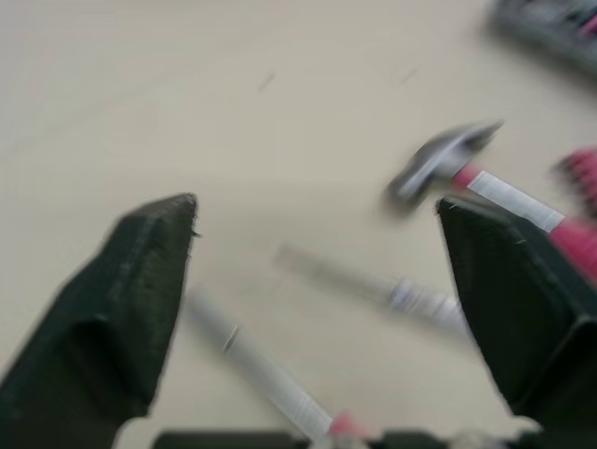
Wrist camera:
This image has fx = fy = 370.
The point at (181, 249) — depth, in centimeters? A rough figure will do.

Roughly 9cm

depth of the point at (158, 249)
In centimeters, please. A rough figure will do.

Roughly 7cm

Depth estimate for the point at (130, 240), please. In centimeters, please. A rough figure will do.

Roughly 7cm

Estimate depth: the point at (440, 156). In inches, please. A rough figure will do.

Roughly 8in

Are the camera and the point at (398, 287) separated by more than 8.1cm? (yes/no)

Yes

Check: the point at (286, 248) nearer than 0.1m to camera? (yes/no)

No

